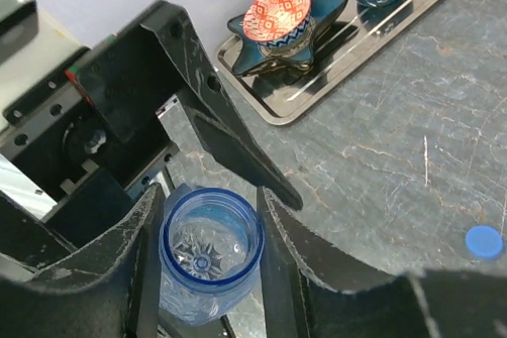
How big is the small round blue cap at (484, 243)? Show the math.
True size: about 3.4 cm
Edges: (484, 225), (484, 259)
Apparent size = 259 - 225 = 34 px
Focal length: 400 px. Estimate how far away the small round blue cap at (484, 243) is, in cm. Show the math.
Depth = focal length * true size / apparent size = 400 * 3.4 / 34 = 40.0 cm
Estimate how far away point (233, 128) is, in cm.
20.6
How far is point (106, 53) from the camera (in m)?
0.182
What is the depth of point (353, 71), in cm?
58.5
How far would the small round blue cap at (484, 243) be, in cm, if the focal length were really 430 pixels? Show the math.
Depth = focal length * true size / apparent size = 430 * 3.4 / 34 = 43.0 cm
